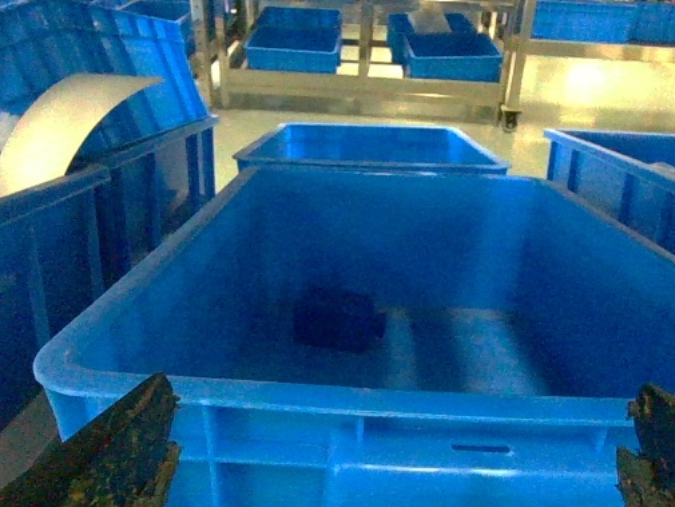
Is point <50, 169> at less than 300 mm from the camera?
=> No.
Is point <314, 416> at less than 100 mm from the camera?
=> No.
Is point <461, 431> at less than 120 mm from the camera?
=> No.
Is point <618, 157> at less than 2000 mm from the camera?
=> Yes.
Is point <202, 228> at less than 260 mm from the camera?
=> No.
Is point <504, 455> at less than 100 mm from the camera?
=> No.
